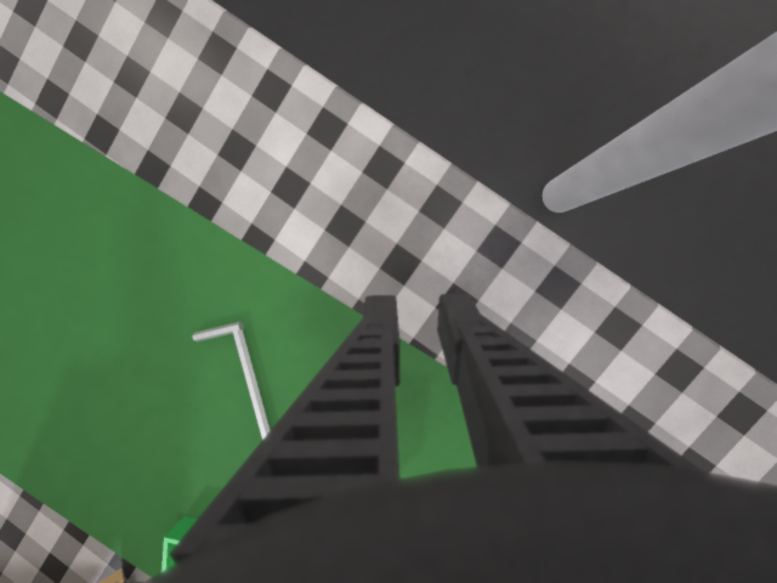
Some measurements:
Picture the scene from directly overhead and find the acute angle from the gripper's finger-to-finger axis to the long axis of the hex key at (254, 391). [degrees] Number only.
77

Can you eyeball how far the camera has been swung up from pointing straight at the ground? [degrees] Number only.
7

